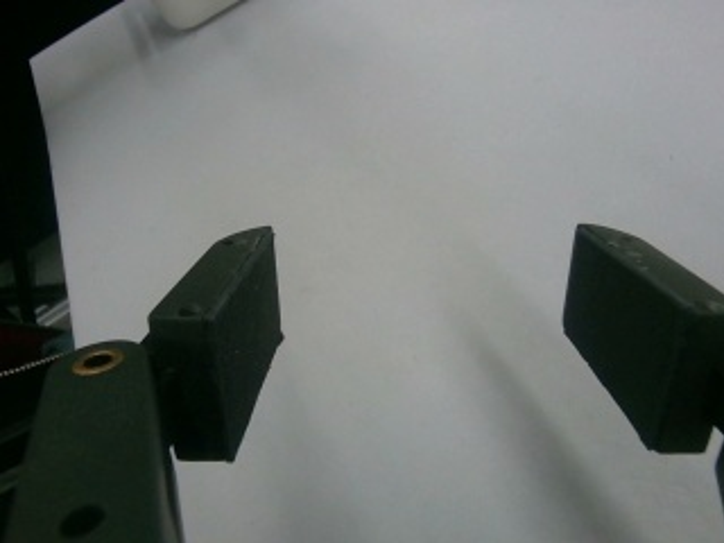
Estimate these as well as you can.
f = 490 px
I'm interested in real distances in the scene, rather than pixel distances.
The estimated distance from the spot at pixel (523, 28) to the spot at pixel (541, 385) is 19 centimeters.
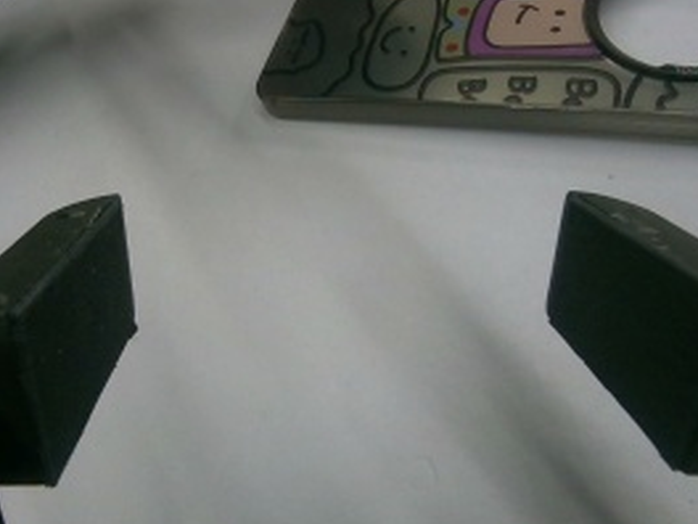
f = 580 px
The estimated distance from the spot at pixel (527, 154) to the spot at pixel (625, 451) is 8 centimeters.
